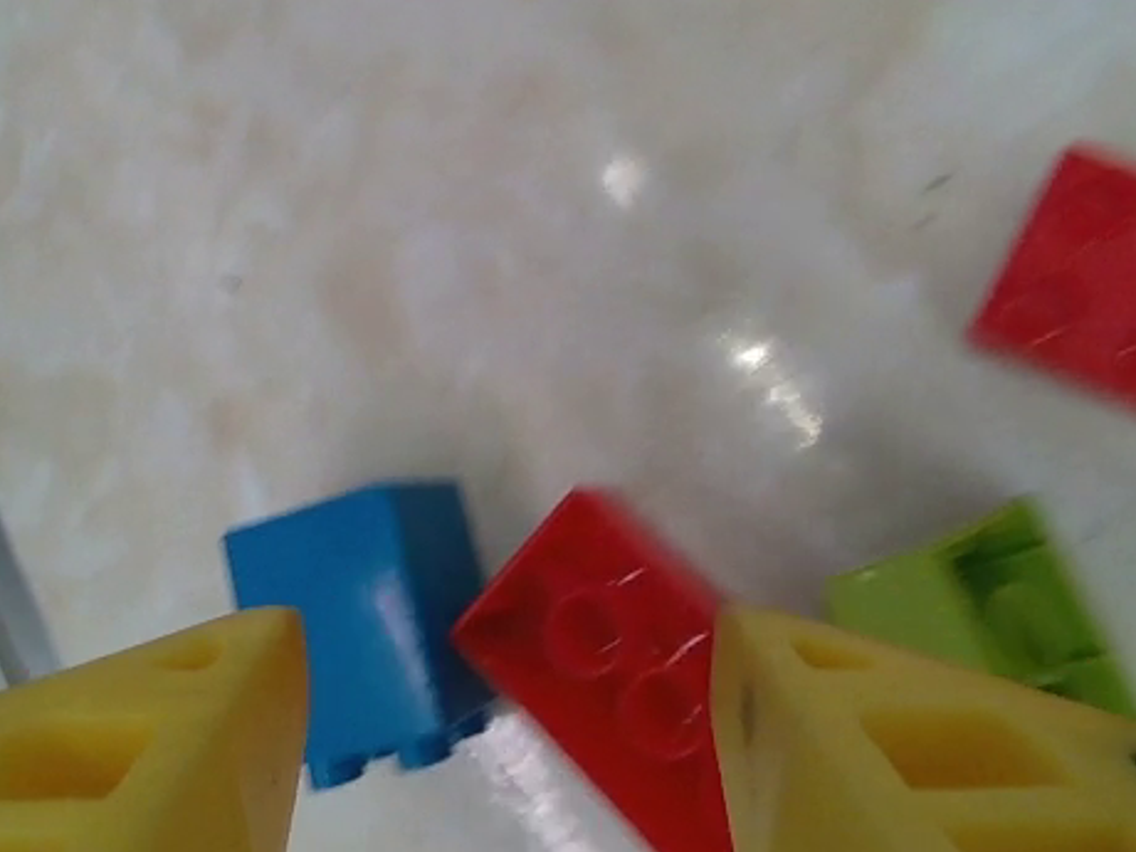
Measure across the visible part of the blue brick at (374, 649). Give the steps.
True size ≈ 4.2 cm
Endpoints: (336, 497), (403, 765)
Size in pixels = √((403 - 336)² + (765 - 497)²) = 276 px
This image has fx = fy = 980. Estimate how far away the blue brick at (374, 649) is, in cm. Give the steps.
Distance from the camera = focal length · true size / size in pixels = 980 · 4.2 / 276 = 14.9 cm
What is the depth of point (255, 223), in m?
0.21
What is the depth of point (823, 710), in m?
0.07
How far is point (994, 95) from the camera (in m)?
0.16
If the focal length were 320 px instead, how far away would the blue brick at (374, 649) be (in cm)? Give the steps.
Distance from the camera = focal length · true size / size in pixels = 320 · 4.2 / 276 = 4.9 cm
